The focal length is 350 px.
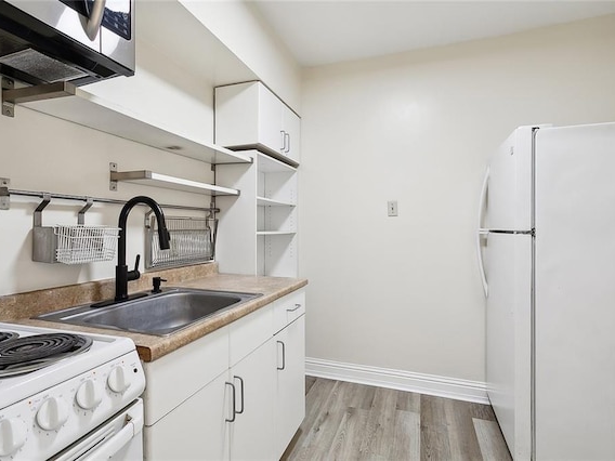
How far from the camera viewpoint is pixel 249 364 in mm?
1347

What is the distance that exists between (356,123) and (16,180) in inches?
85.9

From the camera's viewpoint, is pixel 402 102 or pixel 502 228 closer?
pixel 502 228

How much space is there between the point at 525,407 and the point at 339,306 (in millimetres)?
1358

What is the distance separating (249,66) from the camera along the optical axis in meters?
1.95

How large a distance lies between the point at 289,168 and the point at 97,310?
171 cm

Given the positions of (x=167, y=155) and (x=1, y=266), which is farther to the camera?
(x=167, y=155)

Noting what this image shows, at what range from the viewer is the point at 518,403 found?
1.69 metres

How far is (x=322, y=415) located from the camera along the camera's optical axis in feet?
7.18

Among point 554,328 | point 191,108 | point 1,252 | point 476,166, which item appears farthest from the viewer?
point 476,166

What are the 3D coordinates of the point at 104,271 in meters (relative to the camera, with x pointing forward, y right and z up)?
(1.45, -0.86, -0.17)

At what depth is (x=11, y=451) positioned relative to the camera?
57 centimetres

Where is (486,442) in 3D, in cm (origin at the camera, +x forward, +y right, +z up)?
(196, 99, -117)

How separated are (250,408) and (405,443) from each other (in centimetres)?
107

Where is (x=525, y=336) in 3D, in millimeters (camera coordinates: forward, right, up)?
(1682, 1035, -501)

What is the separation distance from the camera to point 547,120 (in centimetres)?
229

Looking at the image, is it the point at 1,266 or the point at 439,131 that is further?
the point at 439,131

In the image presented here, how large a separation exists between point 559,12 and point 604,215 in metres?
1.41

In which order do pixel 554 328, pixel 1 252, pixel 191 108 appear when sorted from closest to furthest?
pixel 1 252
pixel 554 328
pixel 191 108

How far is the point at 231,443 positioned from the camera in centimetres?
122

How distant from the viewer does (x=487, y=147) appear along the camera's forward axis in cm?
241

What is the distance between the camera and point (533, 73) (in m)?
2.33

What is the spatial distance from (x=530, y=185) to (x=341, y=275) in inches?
57.2
